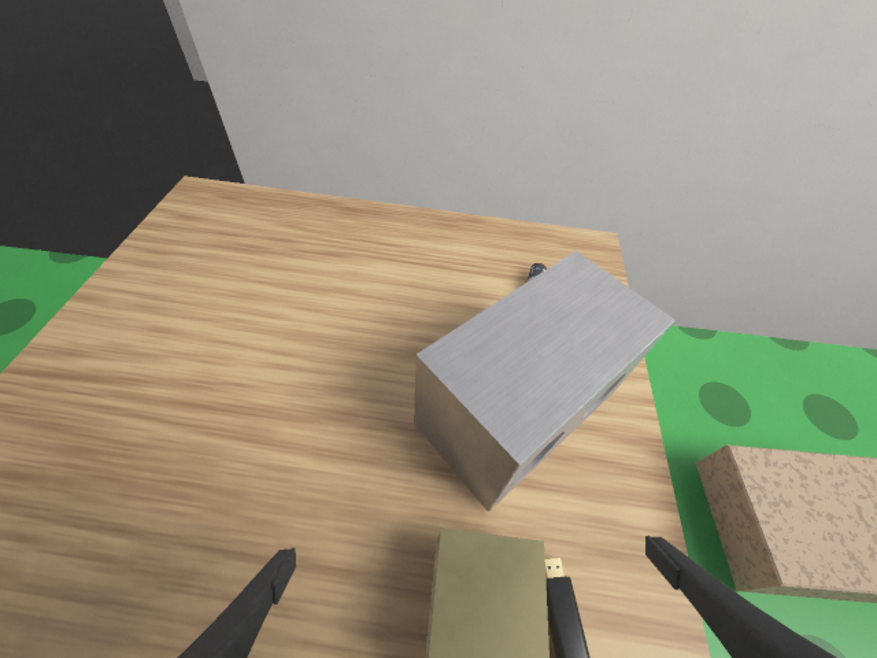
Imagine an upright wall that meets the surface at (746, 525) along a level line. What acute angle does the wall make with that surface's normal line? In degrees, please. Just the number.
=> 90
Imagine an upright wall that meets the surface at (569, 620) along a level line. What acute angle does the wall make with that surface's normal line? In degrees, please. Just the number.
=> 1
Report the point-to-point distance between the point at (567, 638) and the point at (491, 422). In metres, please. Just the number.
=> 0.09
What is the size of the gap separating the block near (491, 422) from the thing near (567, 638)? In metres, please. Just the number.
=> 0.03
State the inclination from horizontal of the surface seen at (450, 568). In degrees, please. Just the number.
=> 0
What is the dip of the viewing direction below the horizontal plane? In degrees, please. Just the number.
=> 53
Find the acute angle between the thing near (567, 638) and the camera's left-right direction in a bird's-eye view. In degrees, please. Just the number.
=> 85
